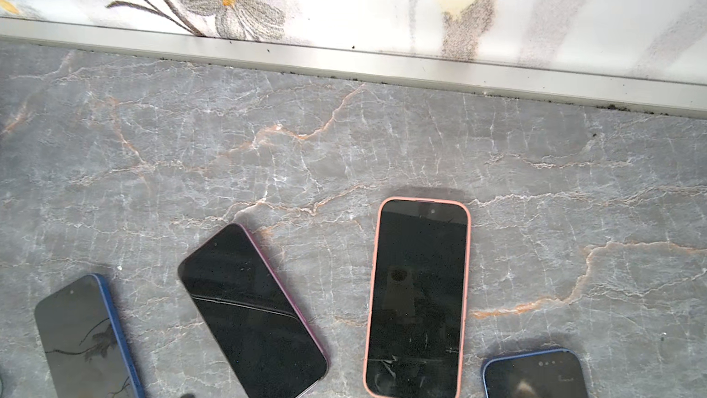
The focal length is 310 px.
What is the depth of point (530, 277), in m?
0.25
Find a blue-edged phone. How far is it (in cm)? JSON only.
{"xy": [550, 370], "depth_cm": 23.1}
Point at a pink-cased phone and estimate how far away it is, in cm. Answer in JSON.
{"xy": [415, 199], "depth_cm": 25.8}
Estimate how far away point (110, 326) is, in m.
0.27
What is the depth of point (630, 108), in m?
0.26
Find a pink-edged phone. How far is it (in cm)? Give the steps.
Position in the image: (424, 228)
Endpoints: (371, 298), (465, 306)
Apparent span = √((465 - 371)² + (306 - 298)²) = 94 px
True span ≈ 7.4 cm
Depth = focal length · true span / apparent span = 310 · 7.4 / 94 = 24.4 cm
